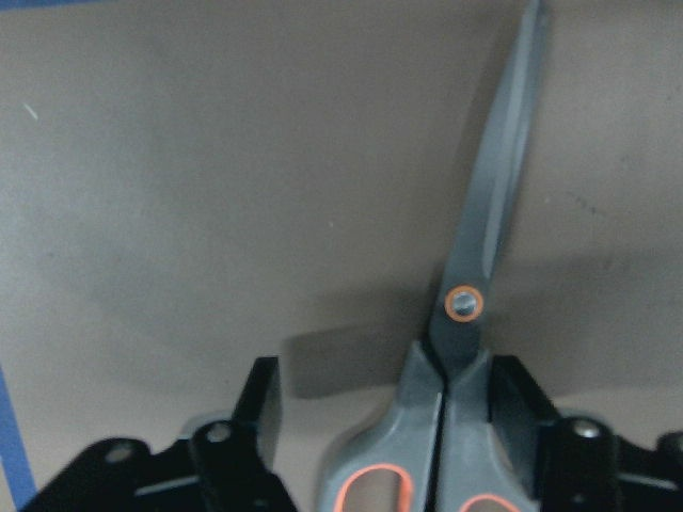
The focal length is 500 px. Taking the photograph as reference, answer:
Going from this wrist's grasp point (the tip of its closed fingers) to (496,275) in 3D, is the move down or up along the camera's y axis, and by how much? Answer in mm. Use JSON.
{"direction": "up", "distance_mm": 32}

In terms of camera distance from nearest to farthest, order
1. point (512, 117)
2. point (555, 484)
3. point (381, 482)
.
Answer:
point (555, 484)
point (512, 117)
point (381, 482)

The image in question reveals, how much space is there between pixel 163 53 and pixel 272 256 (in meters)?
0.06

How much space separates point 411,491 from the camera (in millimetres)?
155

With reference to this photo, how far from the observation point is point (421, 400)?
151 mm

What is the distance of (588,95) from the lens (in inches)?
5.28

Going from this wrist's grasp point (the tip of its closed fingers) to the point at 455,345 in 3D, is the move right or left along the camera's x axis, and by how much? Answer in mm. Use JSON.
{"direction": "right", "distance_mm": 20}

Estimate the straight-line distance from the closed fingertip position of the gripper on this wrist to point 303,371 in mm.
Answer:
26

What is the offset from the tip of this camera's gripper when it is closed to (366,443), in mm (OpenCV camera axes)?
(-6, 21, -1)

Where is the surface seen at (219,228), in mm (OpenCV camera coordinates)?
(-39, -8, 149)

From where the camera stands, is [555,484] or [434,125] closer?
[555,484]

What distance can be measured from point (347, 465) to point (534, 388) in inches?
2.61

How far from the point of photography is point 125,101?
141 millimetres

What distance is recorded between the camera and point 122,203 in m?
0.15

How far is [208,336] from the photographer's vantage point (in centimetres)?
15.8

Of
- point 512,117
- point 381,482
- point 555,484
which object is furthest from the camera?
point 381,482

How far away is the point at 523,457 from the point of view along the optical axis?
0.394 ft

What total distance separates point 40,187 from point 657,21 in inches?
7.02

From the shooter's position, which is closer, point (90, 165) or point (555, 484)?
point (555, 484)

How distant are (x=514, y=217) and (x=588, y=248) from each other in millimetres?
23

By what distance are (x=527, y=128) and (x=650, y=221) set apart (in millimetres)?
45

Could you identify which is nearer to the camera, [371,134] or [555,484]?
[555,484]

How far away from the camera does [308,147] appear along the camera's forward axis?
0.14 m

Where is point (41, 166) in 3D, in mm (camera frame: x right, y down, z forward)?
(-91, -26, 147)

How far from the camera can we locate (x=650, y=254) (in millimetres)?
144

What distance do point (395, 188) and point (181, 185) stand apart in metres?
0.06

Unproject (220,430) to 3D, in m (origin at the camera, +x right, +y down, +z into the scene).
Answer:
(-0.028, 0.038, 0.107)
